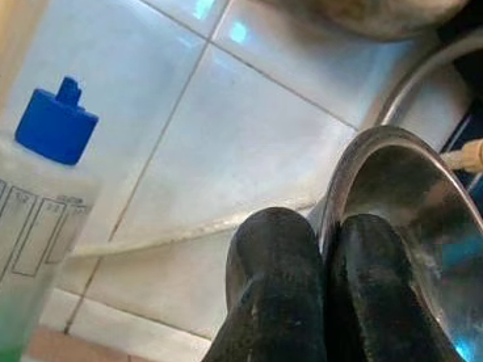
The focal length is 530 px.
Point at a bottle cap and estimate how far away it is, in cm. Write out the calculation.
Location: (59, 123)
Opposite edges: (41, 155), (78, 82)
Size in the image = √((78 − 41)² + (155 − 82)²) = 82 px
True size ≈ 3.8 cm
Depth = focal length × true size / size in the image = 530 × 3.8 / 82 = 24.6 cm
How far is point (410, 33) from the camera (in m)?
0.356
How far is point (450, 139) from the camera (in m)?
0.506
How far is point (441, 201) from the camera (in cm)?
20.6
